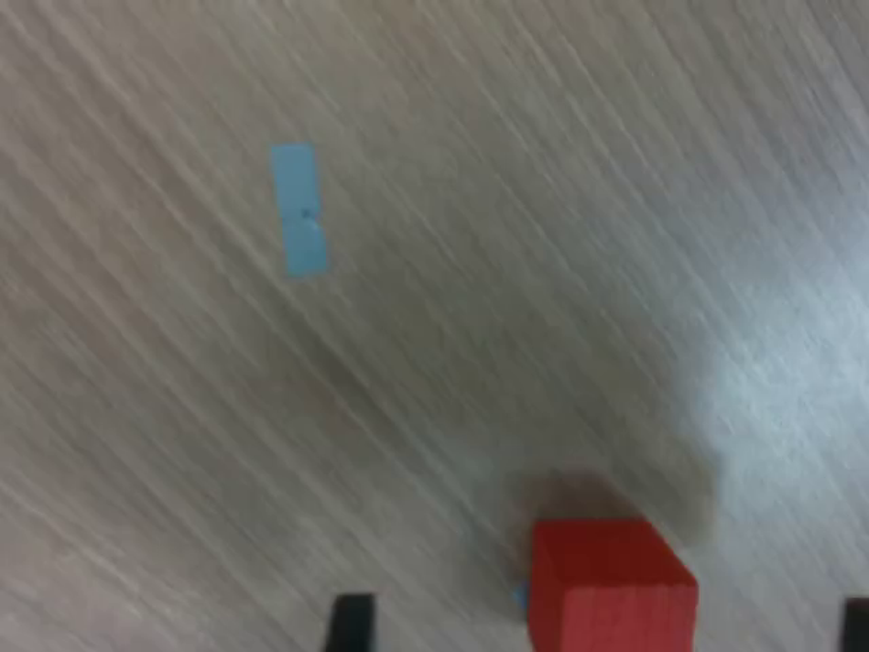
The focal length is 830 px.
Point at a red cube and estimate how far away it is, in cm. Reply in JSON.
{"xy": [611, 587], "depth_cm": 14.8}
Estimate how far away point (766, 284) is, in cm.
16.2
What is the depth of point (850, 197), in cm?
15.9
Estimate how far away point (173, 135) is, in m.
0.144
